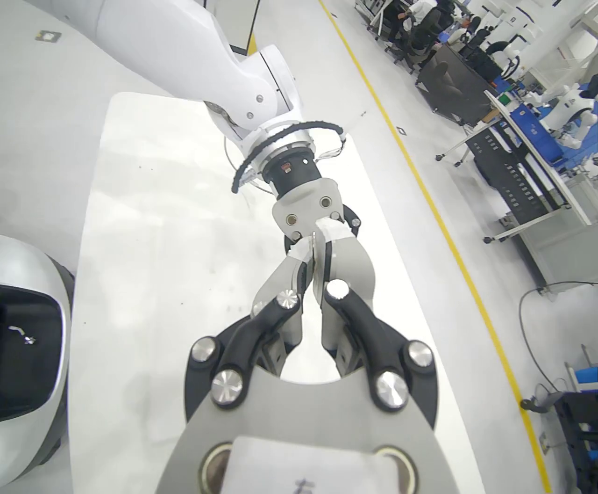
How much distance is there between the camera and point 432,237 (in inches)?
71.00

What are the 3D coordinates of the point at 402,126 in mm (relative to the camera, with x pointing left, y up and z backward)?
(-1246, 1349, -2597)

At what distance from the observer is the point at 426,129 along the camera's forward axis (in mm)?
2866

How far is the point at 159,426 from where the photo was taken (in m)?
0.249

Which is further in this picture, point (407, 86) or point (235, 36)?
point (407, 86)

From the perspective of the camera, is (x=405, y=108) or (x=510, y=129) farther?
(x=405, y=108)

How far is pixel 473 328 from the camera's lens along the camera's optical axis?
151.5 centimetres

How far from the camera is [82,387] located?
9.37 inches

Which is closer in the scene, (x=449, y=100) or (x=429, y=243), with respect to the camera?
(x=429, y=243)

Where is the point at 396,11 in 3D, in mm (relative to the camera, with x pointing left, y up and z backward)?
(-1818, 4240, -3762)

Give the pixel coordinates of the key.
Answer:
[315,255]

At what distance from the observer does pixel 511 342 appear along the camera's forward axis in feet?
5.268

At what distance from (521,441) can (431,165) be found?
244.5 centimetres

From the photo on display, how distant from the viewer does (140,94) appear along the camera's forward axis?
44.3cm

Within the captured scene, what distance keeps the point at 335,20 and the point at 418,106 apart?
2193 mm

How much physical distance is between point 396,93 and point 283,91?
3.695 m

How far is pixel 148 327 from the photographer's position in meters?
0.289

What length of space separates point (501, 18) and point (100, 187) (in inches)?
198.02
